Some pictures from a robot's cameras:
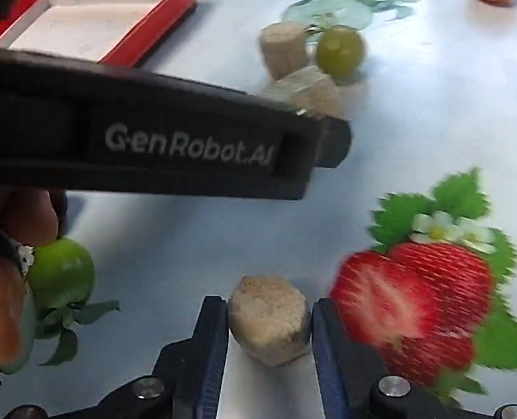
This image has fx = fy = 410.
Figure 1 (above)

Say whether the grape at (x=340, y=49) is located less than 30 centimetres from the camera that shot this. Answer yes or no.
Yes
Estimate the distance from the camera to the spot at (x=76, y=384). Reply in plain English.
It's 14.4 centimetres away.
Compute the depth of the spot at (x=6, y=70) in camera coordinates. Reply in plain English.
Depth: 5.0 centimetres.
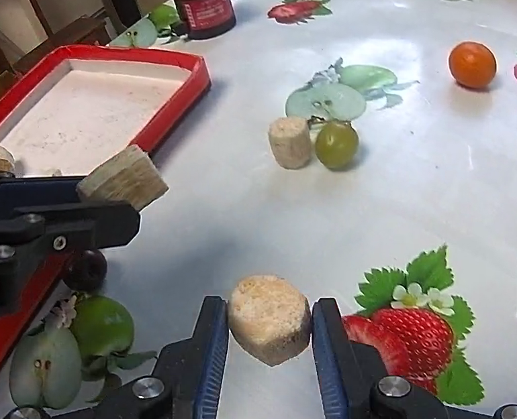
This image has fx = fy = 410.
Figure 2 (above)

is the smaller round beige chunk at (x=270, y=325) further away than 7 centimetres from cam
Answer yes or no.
Yes
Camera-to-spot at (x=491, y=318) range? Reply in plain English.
Looks like 16.7 centimetres.
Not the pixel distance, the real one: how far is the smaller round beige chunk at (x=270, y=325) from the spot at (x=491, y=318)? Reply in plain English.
That's roughly 12.0 centimetres.
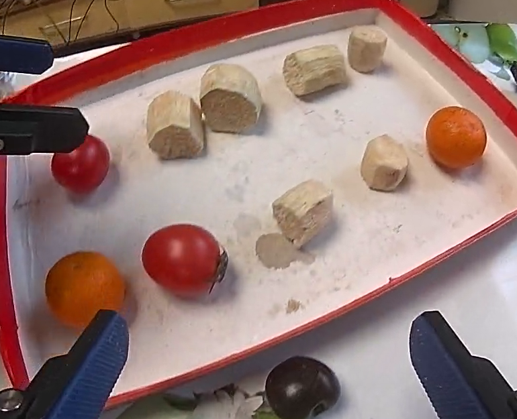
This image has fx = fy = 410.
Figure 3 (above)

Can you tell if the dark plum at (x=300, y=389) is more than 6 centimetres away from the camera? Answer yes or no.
Yes
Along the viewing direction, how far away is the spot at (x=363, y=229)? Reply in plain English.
I'd say 20.5 centimetres.
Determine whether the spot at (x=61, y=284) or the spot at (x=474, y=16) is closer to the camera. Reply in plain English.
The spot at (x=61, y=284) is closer to the camera.
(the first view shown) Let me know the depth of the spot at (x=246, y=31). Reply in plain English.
Looks like 24.8 centimetres.
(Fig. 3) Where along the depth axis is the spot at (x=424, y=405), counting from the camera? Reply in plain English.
The depth is 15.6 centimetres.
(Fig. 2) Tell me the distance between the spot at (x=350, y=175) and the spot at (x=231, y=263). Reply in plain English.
Roughly 8.8 centimetres.
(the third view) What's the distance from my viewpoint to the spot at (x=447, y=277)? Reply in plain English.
Looks like 19.2 centimetres.
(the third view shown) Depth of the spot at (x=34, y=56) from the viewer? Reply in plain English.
Estimated at 18.2 centimetres.
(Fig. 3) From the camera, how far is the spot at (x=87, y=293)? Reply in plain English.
The spot at (x=87, y=293) sits about 15.7 centimetres away.
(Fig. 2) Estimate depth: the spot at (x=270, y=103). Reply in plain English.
30.7 centimetres or so.
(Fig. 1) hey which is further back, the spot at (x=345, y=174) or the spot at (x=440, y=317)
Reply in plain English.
I'd go with the spot at (x=345, y=174).
